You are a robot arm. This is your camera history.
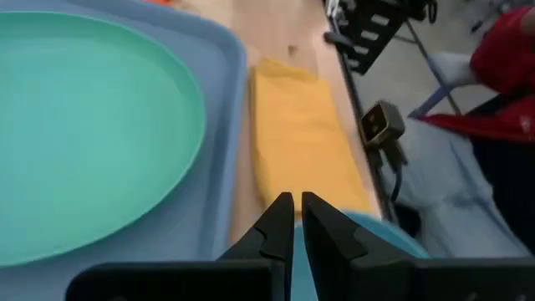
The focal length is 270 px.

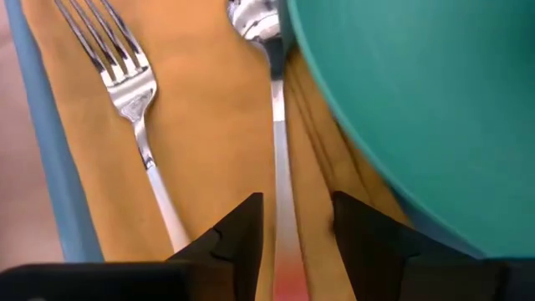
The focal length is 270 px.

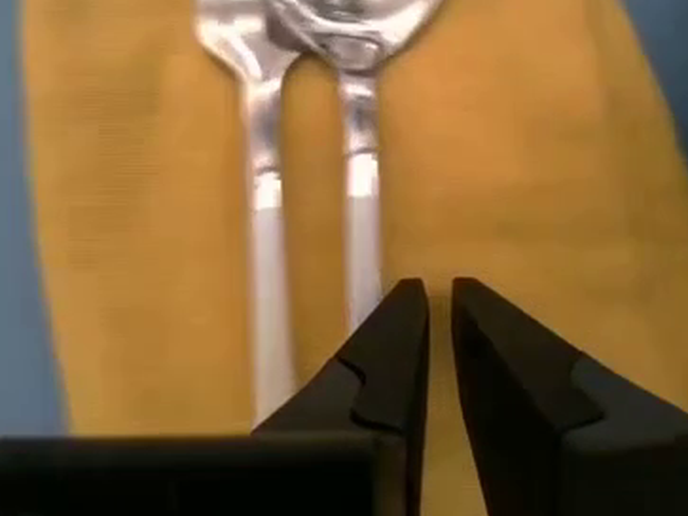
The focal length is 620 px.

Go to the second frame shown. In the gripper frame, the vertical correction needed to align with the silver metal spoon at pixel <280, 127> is 2.7 cm up.
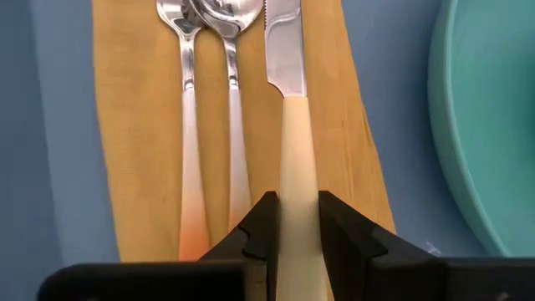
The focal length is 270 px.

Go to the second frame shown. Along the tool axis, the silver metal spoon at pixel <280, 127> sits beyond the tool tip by 1.4 cm.
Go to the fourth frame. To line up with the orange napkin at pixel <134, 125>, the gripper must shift left.
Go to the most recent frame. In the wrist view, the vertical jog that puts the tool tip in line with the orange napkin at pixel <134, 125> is 2.6 cm up.
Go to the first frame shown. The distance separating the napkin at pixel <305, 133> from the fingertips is 23.2 cm.
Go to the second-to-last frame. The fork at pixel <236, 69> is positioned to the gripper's left.
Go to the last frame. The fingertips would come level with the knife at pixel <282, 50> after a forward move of 3.3 cm.
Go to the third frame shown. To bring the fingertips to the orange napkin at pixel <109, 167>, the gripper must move 5.8 cm to the left, 2.2 cm up and 0.8 cm forward.
